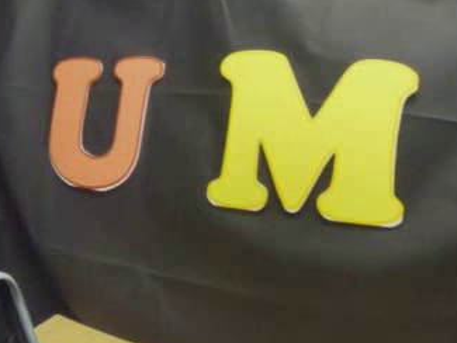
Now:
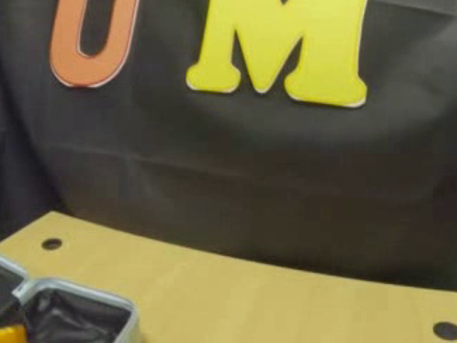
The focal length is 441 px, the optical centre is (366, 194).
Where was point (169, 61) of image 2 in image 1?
[186, 171]
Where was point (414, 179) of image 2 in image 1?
[450, 294]
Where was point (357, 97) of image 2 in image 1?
[394, 217]
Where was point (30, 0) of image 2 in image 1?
[25, 81]
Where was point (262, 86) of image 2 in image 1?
[292, 205]
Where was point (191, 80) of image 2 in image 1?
[213, 196]
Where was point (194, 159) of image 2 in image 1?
[218, 277]
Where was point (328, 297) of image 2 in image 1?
out of view
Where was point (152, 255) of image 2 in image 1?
out of view
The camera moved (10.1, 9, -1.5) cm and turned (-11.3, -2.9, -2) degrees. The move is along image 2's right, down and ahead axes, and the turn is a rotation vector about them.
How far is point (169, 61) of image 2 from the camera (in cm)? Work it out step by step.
Same point in image 1: (186, 171)
Lens distortion: too large to triangulate
Depth by eye ≈ 78.0 cm
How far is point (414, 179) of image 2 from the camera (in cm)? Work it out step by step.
Same point in image 1: (450, 294)
Lens distortion: too large to triangulate
Depth by eye ≈ 80.7 cm
